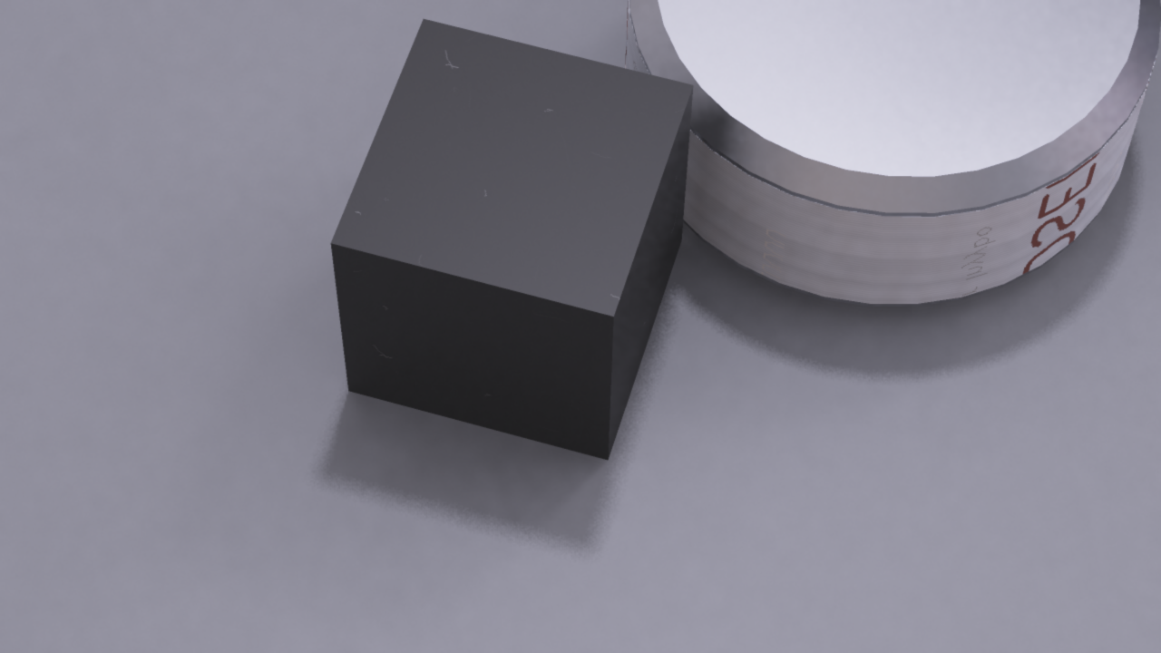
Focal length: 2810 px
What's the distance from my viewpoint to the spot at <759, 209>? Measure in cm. about 43.7 centimeters
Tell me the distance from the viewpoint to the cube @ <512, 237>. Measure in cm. about 41.0 centimeters
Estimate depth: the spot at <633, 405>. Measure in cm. about 44.5 centimeters
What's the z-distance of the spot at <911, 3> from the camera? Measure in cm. about 44.3 centimeters
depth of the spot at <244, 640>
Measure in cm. about 42.3 centimeters
